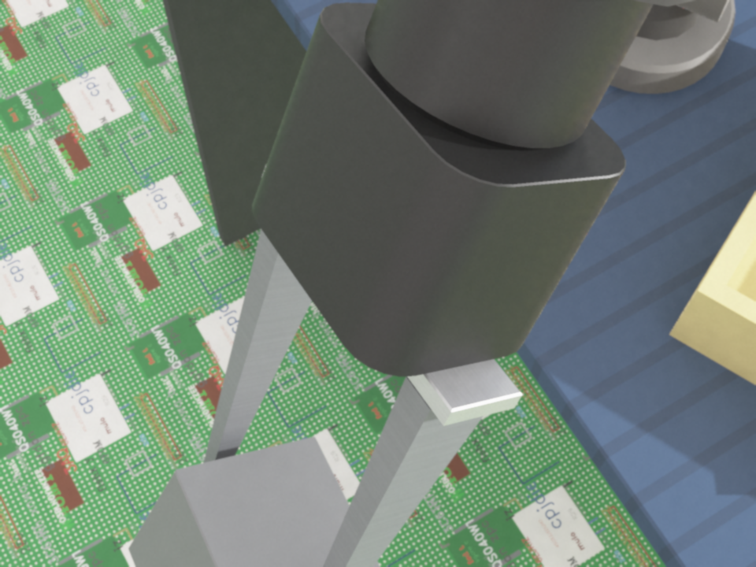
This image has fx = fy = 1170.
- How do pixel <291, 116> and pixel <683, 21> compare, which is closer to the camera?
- pixel <291, 116>
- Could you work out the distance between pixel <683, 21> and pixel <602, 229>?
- 16.5 cm
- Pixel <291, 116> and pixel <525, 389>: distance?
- 151.0 cm
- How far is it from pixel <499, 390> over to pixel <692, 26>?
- 65.4 cm
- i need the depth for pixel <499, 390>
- 29.2 cm
